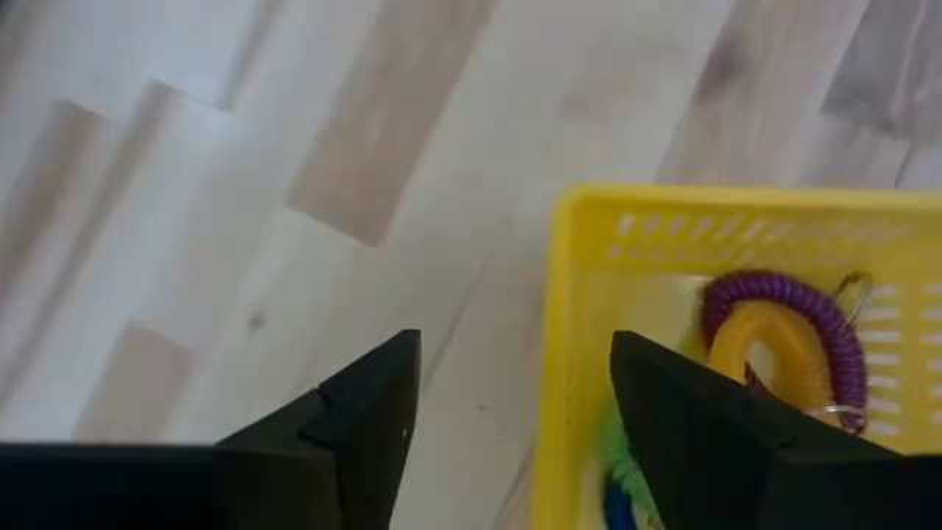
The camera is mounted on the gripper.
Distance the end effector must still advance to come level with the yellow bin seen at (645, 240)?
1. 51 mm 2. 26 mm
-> 1
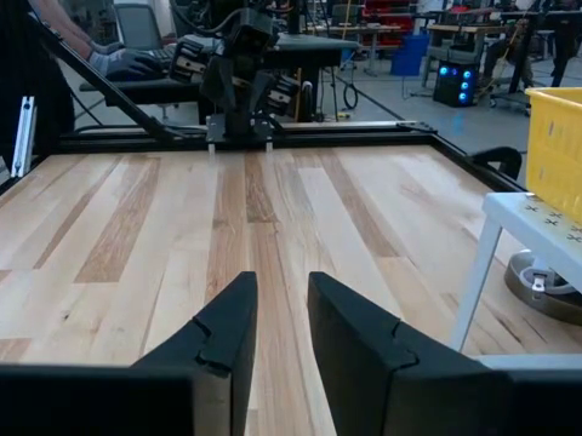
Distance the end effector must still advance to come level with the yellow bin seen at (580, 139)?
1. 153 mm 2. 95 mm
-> 2
